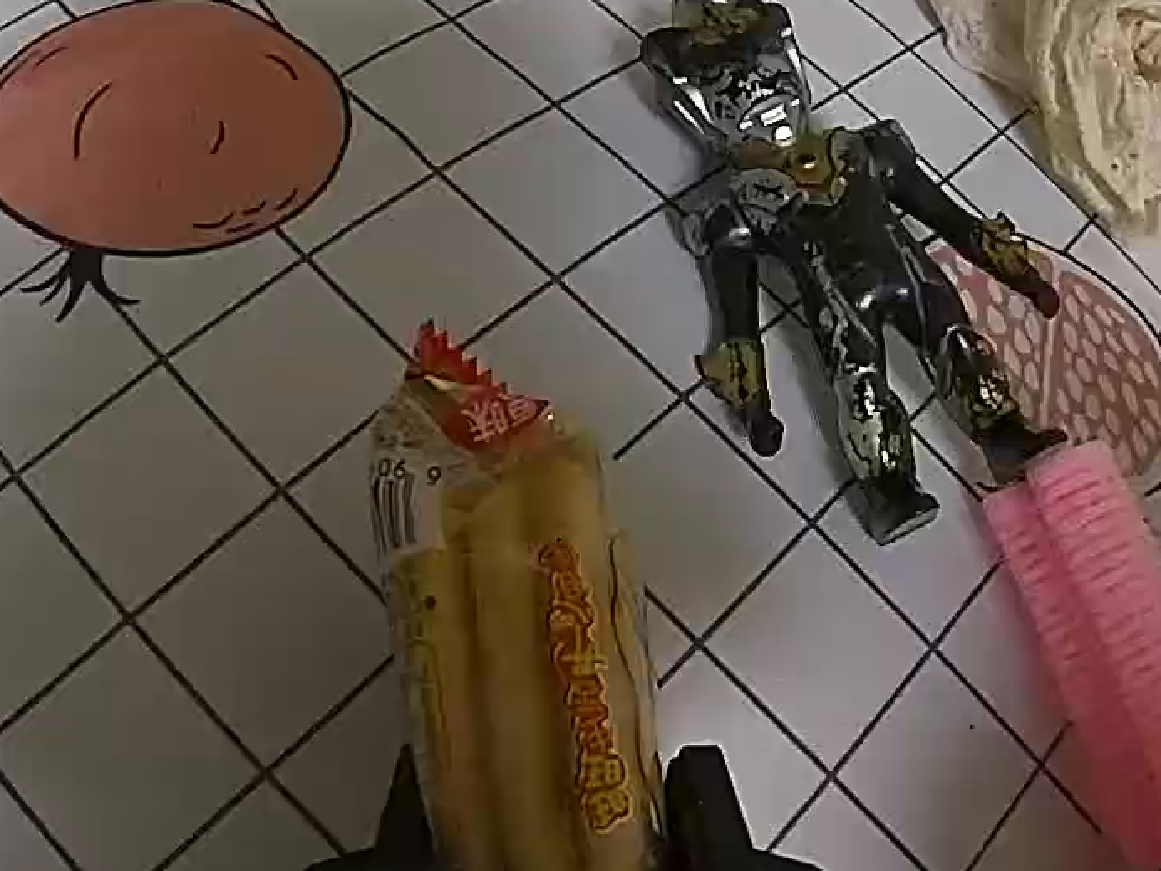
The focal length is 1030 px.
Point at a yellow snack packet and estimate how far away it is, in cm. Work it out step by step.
Location: (540, 706)
Edges: (426, 806), (660, 774)
Apparent size = sqrt((660 - 426)^2 + (806 - 774)^2) = 236 px
Physical size: about 2.4 cm
Distance = focal length * physical size / apparent size = 1030 * 2.4 / 236 = 10.5 cm
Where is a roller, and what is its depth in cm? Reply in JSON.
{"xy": [1126, 655], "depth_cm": 14.5}
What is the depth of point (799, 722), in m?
0.15
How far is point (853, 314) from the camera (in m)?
0.15
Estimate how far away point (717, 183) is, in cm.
17.4
